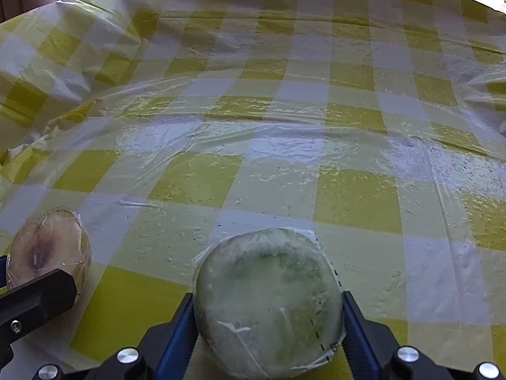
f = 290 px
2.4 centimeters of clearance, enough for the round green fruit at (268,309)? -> no
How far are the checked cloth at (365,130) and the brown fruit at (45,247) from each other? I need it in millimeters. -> 258
